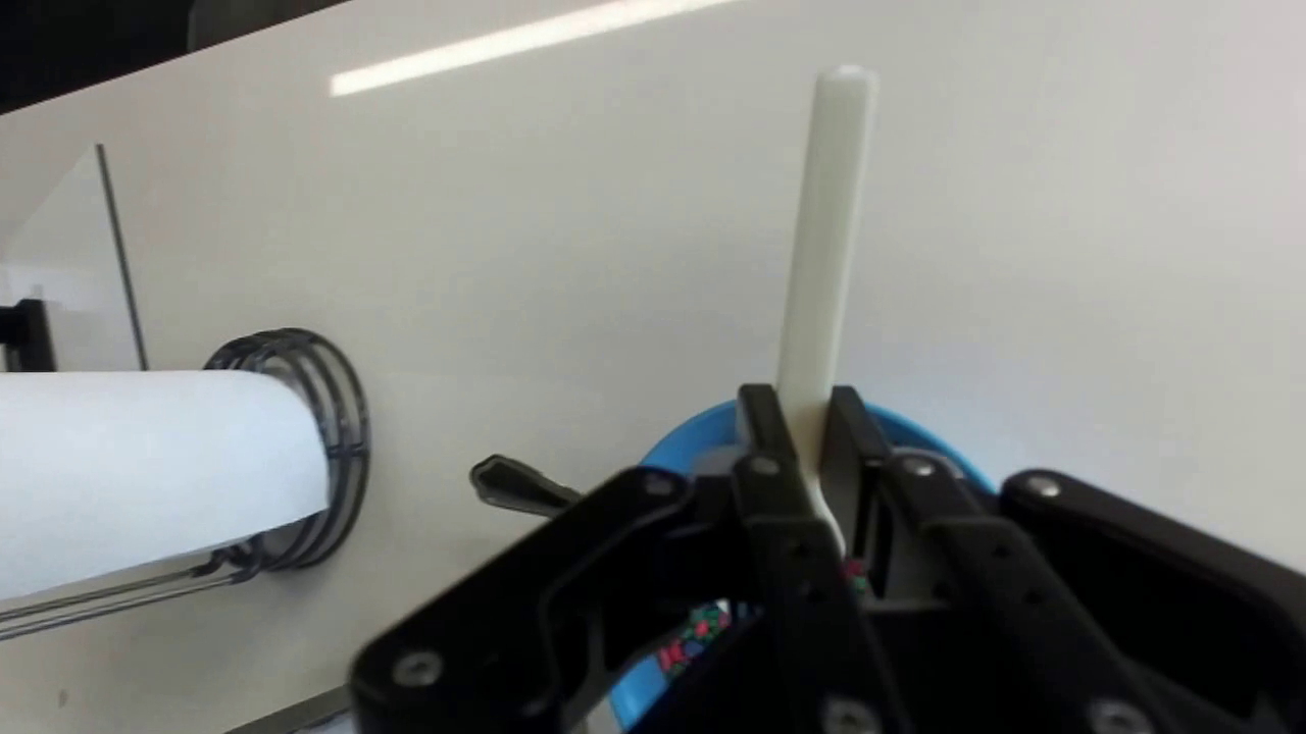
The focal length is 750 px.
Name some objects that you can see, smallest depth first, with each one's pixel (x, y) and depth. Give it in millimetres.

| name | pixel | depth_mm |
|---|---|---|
| white paper towel roll | [101, 473] | 348 |
| black wire holder | [306, 361] | 486 |

